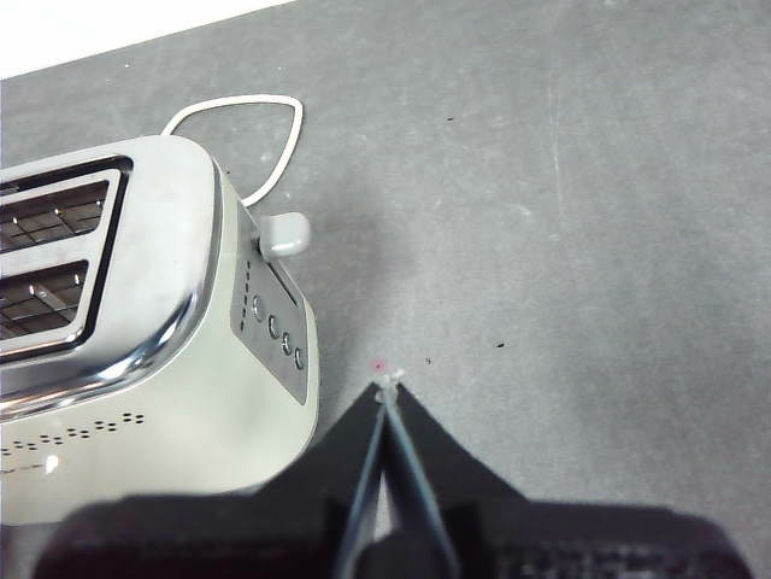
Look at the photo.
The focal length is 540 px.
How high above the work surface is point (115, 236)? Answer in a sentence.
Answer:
It's 17.9 cm up.
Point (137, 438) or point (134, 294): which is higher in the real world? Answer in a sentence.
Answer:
It's point (134, 294).
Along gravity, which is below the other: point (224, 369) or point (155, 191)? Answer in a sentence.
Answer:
It's point (224, 369).
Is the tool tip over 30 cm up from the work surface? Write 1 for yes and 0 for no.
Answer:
0
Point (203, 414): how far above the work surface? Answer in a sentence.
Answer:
Its height is 12.4 cm.
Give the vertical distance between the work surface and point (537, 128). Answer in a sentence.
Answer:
It's 0.0 cm up.
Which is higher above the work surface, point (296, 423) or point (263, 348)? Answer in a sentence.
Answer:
Point (263, 348) is higher.
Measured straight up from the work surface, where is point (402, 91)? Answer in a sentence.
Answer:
Its height is 0.0 cm.
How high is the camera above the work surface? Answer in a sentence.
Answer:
The camera is at 35.3 cm.
